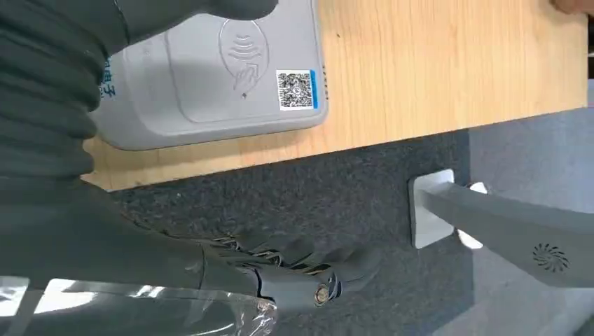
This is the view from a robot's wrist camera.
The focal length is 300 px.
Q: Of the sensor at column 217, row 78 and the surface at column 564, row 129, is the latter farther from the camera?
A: Yes.
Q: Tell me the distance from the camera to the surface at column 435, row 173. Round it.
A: Approximately 1.4 m.
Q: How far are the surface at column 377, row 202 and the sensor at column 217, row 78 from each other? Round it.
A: Approximately 1.2 m.
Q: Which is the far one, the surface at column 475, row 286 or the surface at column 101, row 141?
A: The surface at column 475, row 286.
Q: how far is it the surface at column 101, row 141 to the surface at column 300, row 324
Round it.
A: Approximately 1.2 m.
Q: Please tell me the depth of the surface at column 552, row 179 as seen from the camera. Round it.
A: Approximately 2.0 m.
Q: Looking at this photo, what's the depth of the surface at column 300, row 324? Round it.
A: Approximately 1.1 m.
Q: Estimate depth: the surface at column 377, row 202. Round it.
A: Approximately 1.3 m.
